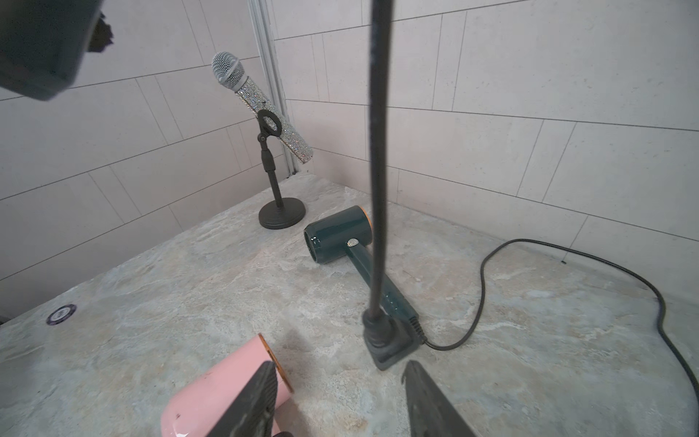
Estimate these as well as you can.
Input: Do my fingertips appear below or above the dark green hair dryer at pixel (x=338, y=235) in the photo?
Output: below
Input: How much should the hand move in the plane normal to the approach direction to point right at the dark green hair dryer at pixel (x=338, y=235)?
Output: left by 4 millimeters, down by 112 millimeters
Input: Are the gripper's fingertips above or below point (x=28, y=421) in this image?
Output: above
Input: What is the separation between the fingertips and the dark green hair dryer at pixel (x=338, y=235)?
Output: 341 millimeters
